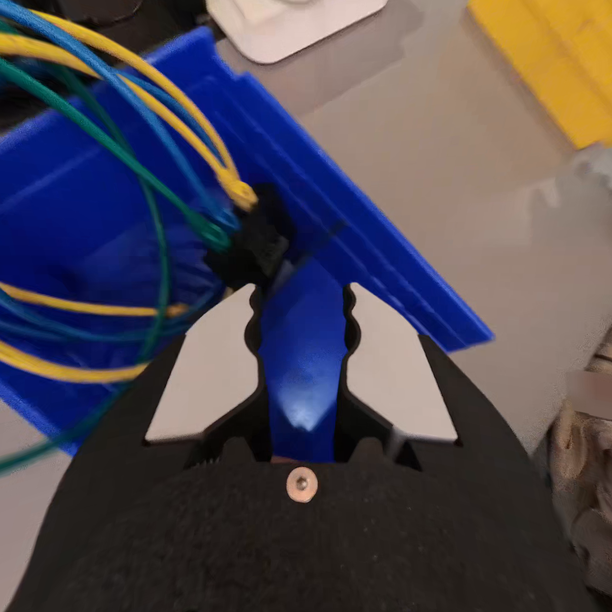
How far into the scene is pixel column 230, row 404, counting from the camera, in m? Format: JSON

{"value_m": 0.068}

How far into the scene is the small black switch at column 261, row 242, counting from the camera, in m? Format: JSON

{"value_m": 0.203}

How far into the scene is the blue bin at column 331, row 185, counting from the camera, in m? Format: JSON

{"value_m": 0.179}

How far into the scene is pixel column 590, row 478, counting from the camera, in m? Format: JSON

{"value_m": 0.336}

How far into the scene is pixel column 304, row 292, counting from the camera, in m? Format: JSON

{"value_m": 0.257}

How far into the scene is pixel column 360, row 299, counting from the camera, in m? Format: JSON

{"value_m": 0.112}

